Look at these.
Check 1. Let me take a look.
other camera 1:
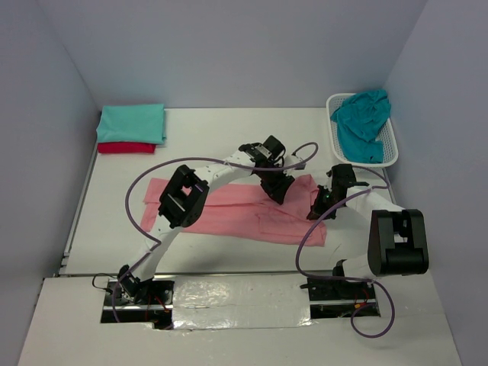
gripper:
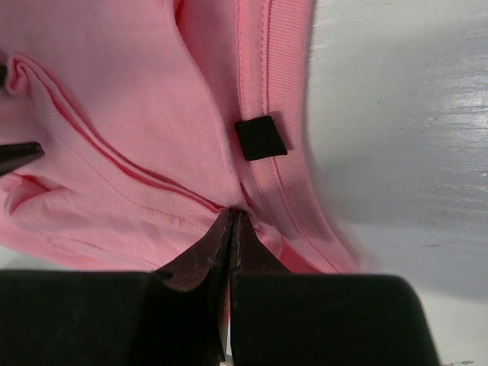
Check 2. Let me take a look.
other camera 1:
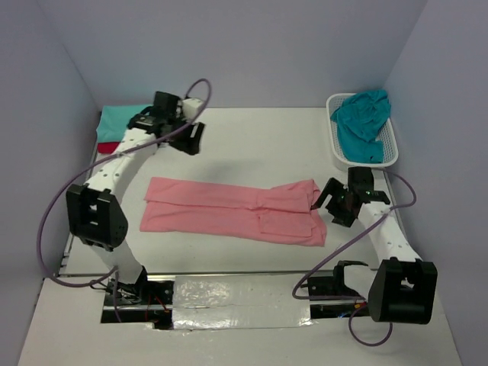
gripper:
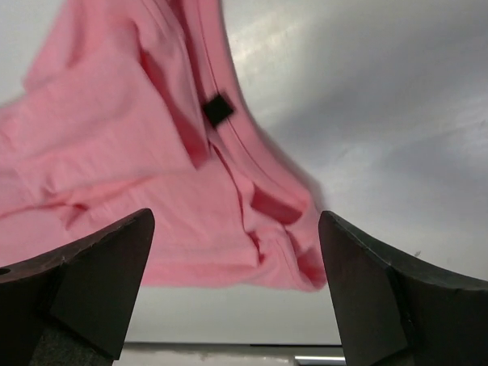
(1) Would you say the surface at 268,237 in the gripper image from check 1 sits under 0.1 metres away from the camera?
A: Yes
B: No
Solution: B
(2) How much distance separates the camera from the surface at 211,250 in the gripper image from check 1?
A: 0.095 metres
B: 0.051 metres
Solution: A
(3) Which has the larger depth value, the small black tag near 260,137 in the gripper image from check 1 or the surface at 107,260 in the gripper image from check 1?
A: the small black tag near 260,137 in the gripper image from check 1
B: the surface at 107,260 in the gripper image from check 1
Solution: B
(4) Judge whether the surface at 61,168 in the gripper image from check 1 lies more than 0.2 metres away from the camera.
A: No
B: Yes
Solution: A
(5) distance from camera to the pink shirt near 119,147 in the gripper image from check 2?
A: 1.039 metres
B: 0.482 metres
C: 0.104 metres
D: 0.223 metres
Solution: D
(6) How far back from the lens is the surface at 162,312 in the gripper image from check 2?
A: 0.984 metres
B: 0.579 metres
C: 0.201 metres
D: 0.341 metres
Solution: D
